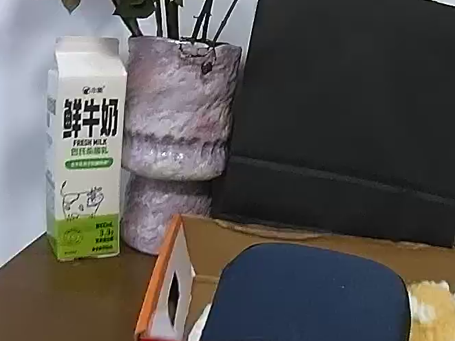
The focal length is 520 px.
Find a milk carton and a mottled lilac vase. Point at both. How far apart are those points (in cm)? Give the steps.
Milk carton: pixel (87, 84), depth ≈ 45.8 cm
Mottled lilac vase: pixel (179, 84), depth ≈ 48.8 cm
Gap across the image ≈ 8.7 cm
Depth gap = 48.8 − 45.8 = 3.0 cm
Total distance = √(gap across the image² + depth gap²) = √(8.7² + 3.0²) = 9.2 cm
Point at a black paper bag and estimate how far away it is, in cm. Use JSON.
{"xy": [363, 93], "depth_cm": 50.2}
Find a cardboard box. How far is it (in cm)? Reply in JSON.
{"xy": [198, 245], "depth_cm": 50.8}
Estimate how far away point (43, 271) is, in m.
0.482
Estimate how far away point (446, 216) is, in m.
0.532
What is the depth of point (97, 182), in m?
0.503
